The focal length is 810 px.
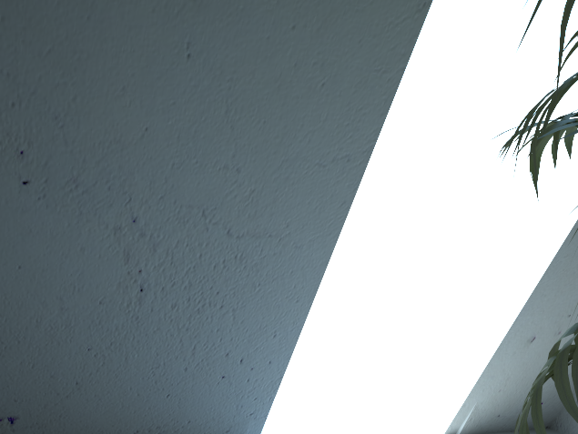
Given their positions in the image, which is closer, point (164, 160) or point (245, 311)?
point (164, 160)

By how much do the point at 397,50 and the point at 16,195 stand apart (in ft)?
2.62

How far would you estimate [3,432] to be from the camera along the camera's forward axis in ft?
6.65

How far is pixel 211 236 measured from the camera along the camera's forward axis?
179 centimetres

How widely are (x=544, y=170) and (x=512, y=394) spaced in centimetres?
79

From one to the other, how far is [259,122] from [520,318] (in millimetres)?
1122

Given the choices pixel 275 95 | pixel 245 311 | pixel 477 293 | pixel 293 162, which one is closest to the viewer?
pixel 275 95

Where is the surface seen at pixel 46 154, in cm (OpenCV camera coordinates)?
(-46, -12, 154)

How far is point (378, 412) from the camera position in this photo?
9.12ft

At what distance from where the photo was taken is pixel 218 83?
154 centimetres

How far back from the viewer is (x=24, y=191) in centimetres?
158

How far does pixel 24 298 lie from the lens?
1.76 meters

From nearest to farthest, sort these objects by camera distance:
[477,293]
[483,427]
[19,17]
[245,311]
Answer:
[19,17]
[245,311]
[477,293]
[483,427]

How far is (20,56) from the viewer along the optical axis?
4.59 ft

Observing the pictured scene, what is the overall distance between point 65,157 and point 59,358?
585mm

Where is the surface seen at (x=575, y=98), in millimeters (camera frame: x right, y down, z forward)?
(754, -311, 2128)

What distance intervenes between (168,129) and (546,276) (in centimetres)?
120

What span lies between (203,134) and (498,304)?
1199mm

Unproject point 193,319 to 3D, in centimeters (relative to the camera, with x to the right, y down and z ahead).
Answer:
(-23, 25, 195)

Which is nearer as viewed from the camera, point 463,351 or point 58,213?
point 58,213

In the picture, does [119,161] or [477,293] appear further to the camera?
[477,293]

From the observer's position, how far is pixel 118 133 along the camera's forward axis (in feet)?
5.09

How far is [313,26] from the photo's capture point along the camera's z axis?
4.98 feet
